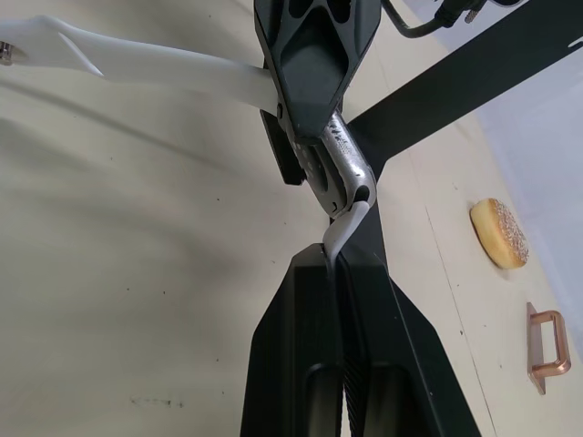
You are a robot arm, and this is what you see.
Operator: Camera-to-thin white flexible strap at (344, 228) range, in centimeters? Use a full sentence.
Robot: The distance from the camera to the thin white flexible strap at (344, 228) is 8.2 centimetres.
Operator: how far between the thin white flexible strap at (344, 228) and pixel (306, 220)
Use centimeters. Use a full sentence.
Robot: The thin white flexible strap at (344, 228) and pixel (306, 220) are 13.0 centimetres apart.
Operator: does pixel (466, 376) exceed 10 centimetres in distance from the camera
(Y/N)
Robot: Y
Operator: I want the one farther from the camera, pixel (15, 334) or pixel (145, 102). Use a full sentence.
Robot: In this photo, of pixel (15, 334) and pixel (145, 102), the more distant one is pixel (145, 102).
Operator: Distance, pixel (134, 334) to pixel (174, 222), in centimeters? Tell me briefly.
Robot: Straight-line distance, pixel (134, 334) to pixel (174, 222): 4.8 centimetres.
Operator: how far away is pixel (174, 222) from the camera in this shot
Use centimeters. Use a full sentence.
Robot: From where the picture was taken, pixel (174, 222) is about 15.1 centimetres away.
Operator: Checking: how far is pixel (306, 220) from my camera right now, in centimeters? Use a full sentence.
Robot: Relative to the camera, pixel (306, 220) sits at a depth of 21.2 centimetres.
Operator: Report the depth value at pixel (134, 334). Use centimeters. Use a full sentence.
Robot: The estimated depth of pixel (134, 334) from the camera is 12.3 centimetres.
